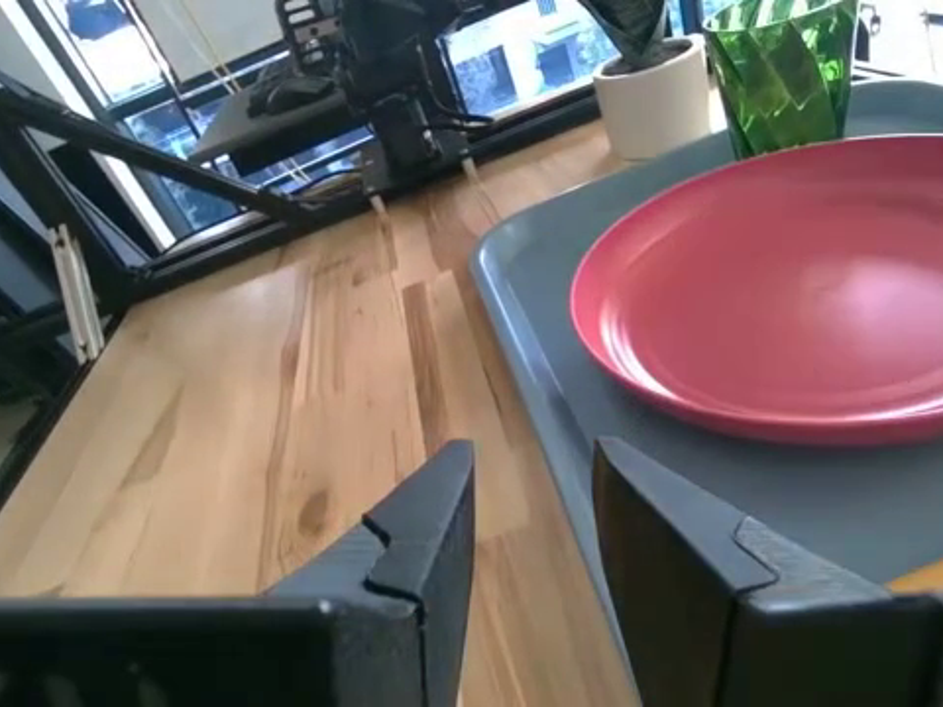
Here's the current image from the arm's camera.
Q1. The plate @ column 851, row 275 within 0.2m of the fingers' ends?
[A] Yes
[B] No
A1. B

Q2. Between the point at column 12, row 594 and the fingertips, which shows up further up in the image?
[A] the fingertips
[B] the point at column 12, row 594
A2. A

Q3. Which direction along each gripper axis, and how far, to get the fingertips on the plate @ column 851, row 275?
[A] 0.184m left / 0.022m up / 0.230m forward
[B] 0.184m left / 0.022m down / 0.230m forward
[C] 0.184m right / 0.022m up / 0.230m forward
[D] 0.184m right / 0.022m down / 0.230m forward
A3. D

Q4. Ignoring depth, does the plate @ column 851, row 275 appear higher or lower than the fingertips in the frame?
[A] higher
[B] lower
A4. A

